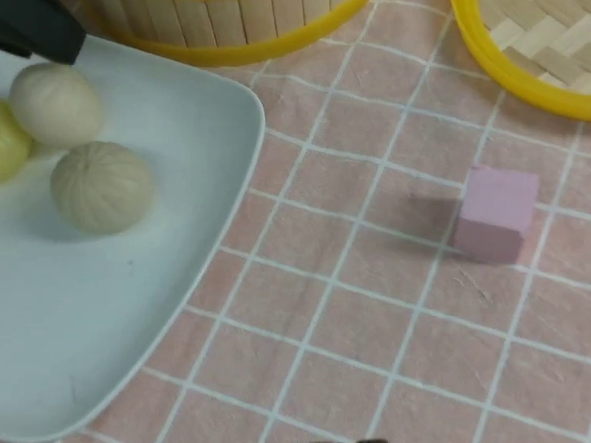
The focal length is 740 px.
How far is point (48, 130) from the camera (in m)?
0.405
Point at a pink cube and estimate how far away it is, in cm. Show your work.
Location: (491, 230)
Edges: (483, 262), (507, 170)
Size in pixels = √((507 - 483)² + (262 - 170)²) = 95 px
True size ≈ 4.8 cm
Depth = focal length · true size / size in pixels = 740 · 4.8 / 95 = 37.4 cm
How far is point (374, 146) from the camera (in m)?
0.422
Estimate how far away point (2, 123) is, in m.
0.411
